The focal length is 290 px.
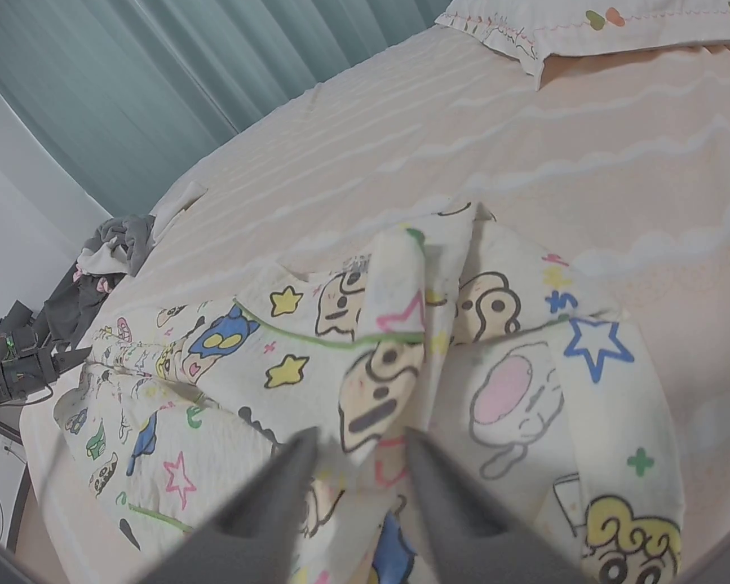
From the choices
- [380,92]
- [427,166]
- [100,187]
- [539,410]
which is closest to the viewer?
[539,410]

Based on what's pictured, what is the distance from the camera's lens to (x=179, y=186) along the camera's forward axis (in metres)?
1.132

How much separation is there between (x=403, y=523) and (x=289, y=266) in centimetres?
18.3

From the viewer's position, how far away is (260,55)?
110.5 centimetres

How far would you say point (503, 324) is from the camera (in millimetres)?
98

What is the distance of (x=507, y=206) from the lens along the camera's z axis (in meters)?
0.155

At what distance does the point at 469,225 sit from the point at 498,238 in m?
0.014

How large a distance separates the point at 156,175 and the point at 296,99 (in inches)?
53.71

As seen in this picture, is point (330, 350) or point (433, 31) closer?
point (330, 350)

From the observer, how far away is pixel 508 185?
0.537ft

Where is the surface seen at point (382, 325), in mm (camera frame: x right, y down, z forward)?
(5, 10, 88)

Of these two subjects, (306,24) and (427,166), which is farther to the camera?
(306,24)

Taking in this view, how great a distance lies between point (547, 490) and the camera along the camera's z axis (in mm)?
72

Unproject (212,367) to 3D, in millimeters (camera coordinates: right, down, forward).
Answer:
(-93, 47, 163)

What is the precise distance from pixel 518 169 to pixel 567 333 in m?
0.127

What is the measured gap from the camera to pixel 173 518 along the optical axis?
113 mm

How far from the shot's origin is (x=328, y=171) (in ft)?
1.017

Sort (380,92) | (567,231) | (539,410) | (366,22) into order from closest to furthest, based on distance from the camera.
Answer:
(539,410) → (567,231) → (380,92) → (366,22)

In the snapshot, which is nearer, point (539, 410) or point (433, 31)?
point (539, 410)

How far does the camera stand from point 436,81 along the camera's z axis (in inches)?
13.77

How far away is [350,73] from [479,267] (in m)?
0.960

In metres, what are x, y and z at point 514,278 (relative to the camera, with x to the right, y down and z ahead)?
(0.058, -0.005, 0.106)

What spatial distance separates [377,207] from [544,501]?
19.6cm
